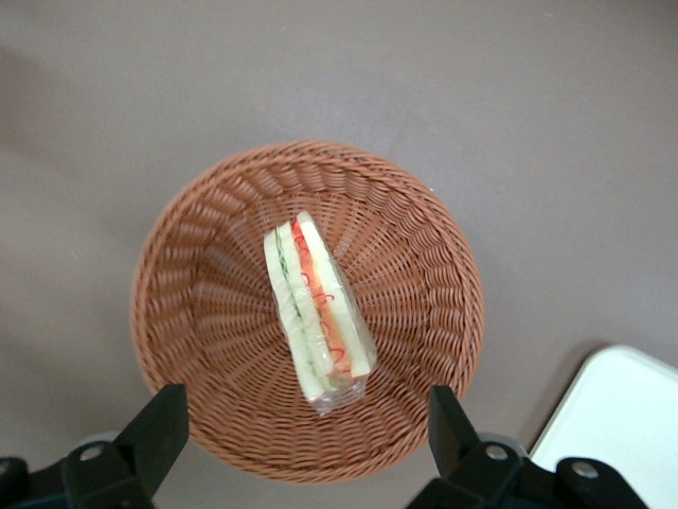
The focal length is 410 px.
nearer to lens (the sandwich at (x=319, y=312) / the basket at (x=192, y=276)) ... the sandwich
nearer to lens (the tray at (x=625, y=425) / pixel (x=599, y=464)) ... pixel (x=599, y=464)
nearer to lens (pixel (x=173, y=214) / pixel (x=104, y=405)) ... pixel (x=173, y=214)
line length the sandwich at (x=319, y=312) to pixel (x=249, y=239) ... 4.8 inches
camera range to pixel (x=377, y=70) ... 14.3 inches
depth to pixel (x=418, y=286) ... 14.8 inches
